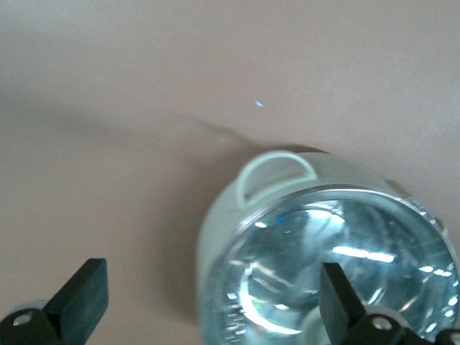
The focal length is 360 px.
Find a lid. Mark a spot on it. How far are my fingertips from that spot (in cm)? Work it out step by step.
Where the fingertips would meet: at (214, 281), depth ≈ 16.4 cm
Lid: at (259, 312), depth ≈ 39.4 cm
Forward = object depth - fingertip depth = 39.4 - 16.4 = 23.0 cm
Right of the fingertips ≈ 3.5 cm
Down from the fingertips ≈ 12.2 cm
Straight-line distance = sqrt(forward^2 + right^2 + down^2) = sqrt(23.0^2 + 3.5^2 + 12.2^2) = 26.3 cm
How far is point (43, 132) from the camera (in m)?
0.407
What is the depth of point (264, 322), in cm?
39.0
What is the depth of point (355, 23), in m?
0.411
